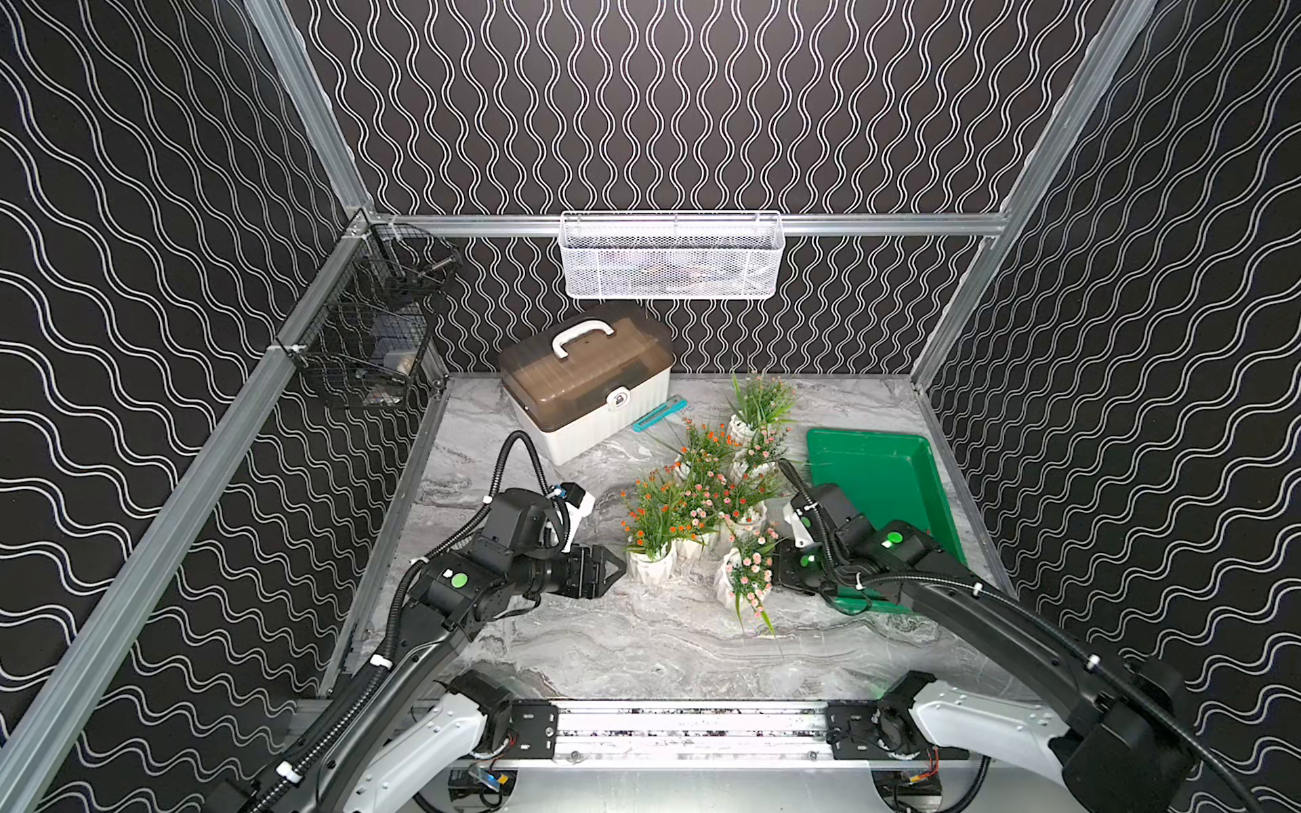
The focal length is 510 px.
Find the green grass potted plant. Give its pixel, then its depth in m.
(763, 399), 1.020 m
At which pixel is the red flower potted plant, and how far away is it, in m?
(708, 446), 0.915 m
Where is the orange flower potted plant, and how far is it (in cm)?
(653, 526), 80.5 cm
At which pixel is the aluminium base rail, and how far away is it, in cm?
(521, 732), 75.7 cm
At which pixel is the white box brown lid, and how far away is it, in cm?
(569, 385), 92.2 cm
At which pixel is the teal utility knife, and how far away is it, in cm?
(674, 405), 115.6 cm
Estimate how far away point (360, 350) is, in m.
0.950
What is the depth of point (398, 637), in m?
0.476
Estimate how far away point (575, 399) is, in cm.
103.4
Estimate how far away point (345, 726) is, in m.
0.426
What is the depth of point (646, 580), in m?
0.884
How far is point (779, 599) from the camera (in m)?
0.891
